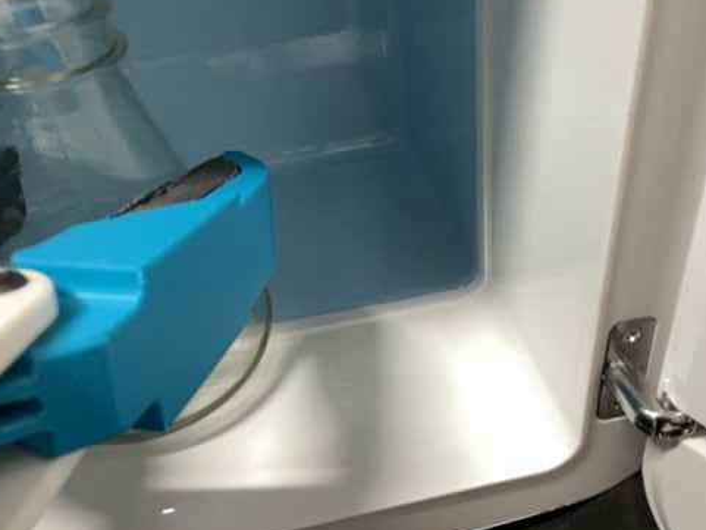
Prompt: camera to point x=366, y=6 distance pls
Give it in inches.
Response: 12.2 inches

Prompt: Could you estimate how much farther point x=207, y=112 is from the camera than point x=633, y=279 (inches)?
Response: 7.4 inches

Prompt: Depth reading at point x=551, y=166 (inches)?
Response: 6.5 inches

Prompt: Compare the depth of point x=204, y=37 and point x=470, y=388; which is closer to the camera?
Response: Point x=470, y=388

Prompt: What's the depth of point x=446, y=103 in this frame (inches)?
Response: 10.0 inches

